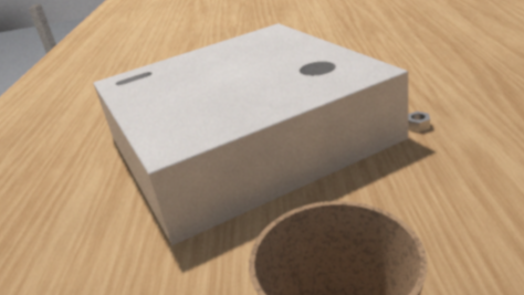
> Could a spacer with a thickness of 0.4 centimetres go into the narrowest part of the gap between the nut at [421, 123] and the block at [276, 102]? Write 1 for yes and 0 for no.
1
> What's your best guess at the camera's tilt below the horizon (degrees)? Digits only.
31
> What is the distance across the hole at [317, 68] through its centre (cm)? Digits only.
2.2
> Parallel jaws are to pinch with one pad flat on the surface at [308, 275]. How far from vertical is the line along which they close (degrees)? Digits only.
78
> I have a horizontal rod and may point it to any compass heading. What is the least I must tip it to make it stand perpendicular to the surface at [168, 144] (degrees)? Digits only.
90
